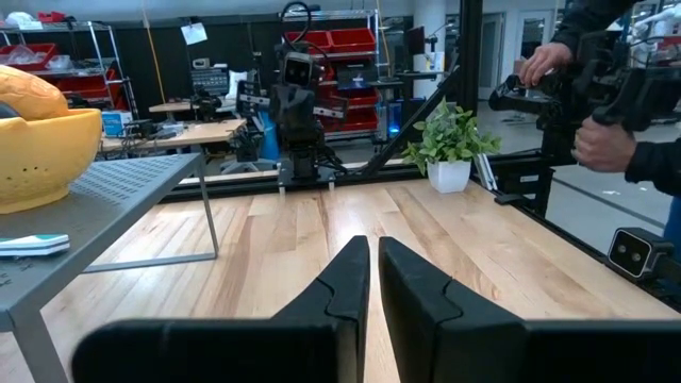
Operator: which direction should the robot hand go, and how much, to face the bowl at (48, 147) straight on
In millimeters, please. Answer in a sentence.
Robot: The lateral and vertical move bringing the gripper in line with the bowl is 235 millimetres left and 1 millimetre up.
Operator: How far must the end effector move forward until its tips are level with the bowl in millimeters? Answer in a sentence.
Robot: The fingertips would draw even with the bowl after a forward move of 158 millimetres.
